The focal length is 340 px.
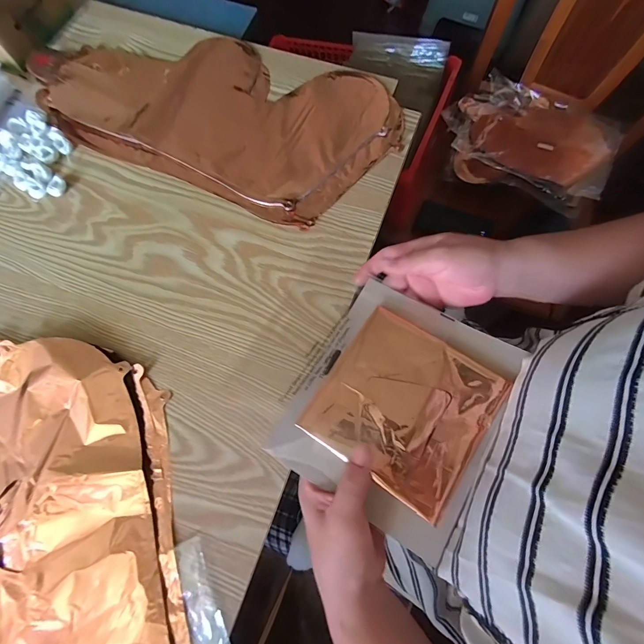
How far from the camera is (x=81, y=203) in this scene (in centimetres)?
40.1

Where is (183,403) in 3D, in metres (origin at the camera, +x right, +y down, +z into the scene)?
(-0.137, 0.081, 0.335)

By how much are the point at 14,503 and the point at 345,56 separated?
1.01 m

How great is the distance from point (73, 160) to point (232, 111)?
0.21 metres

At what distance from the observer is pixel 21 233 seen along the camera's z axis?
392mm

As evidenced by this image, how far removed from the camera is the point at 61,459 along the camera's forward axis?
1.032 feet

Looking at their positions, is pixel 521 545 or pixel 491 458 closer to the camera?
pixel 521 545

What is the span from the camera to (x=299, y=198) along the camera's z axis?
15.46 inches

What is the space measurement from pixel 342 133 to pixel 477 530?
1.395 feet

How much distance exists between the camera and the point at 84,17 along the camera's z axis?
1.614 feet

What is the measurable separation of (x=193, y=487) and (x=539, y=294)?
1.213 feet

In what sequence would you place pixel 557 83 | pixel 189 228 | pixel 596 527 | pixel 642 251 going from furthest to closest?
pixel 557 83, pixel 189 228, pixel 642 251, pixel 596 527

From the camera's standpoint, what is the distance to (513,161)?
693 millimetres

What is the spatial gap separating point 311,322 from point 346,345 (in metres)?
0.05

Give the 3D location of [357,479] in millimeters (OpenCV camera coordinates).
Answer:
(27, 117, 253)

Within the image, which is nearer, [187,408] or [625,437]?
[625,437]

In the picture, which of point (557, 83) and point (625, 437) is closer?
point (625, 437)

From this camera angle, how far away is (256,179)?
396 mm

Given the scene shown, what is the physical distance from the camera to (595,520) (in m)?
0.17

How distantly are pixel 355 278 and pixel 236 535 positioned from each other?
0.879 feet

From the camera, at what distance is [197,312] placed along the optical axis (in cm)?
36.0

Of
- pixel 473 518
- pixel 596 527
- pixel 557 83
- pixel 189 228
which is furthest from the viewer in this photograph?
pixel 557 83

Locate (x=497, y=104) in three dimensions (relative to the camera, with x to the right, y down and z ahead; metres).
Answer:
(0.394, -0.489, 0.763)
